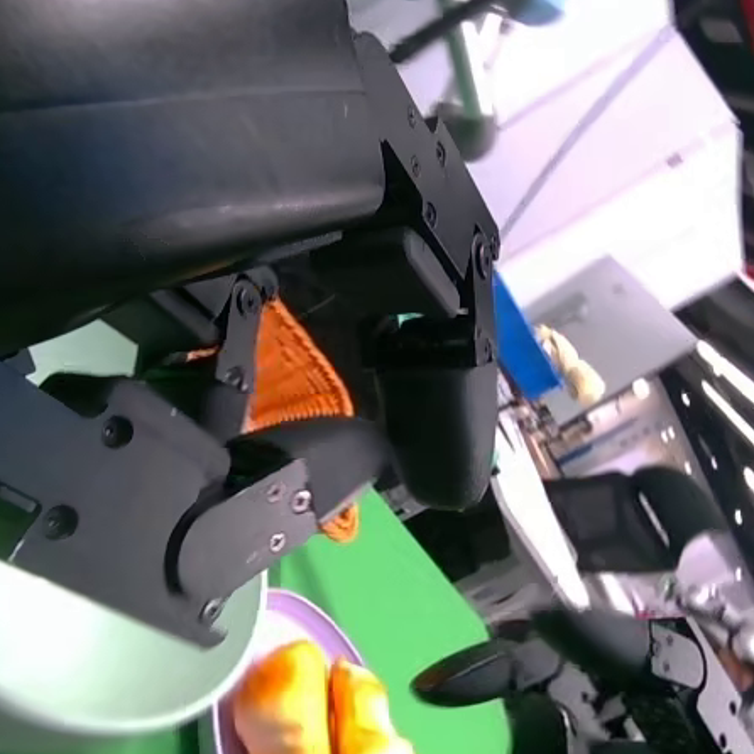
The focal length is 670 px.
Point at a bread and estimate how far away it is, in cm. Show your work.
Pixel: (281, 699)
Endpoints: (236, 724), (329, 719)
Span in the image = sqrt((329 - 236)^2 + (724 - 719)^2) = 93 px
Physical span ≈ 4.9 cm
Depth = focal length * physical span / span in the image = 670 * 4.9 / 93 = 35.3 cm
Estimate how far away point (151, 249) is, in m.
0.075
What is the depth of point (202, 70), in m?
0.079
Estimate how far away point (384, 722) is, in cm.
36.7
